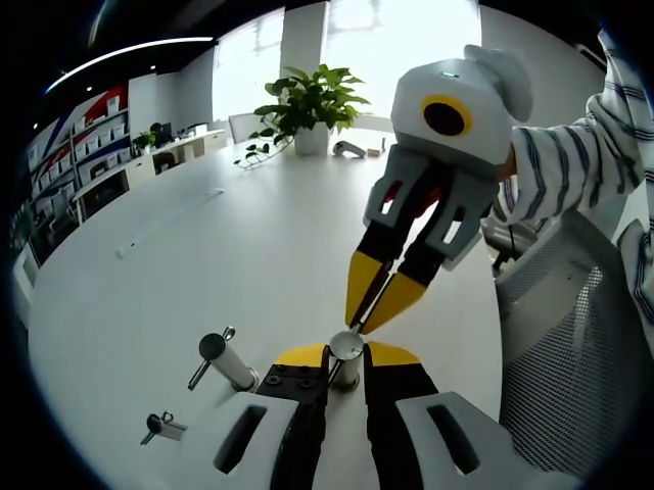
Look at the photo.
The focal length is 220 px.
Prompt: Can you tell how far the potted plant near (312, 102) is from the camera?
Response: around 61.2 centimetres

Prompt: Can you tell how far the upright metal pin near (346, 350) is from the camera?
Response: around 11.6 centimetres

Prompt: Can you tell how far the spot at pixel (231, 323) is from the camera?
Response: around 18.7 centimetres

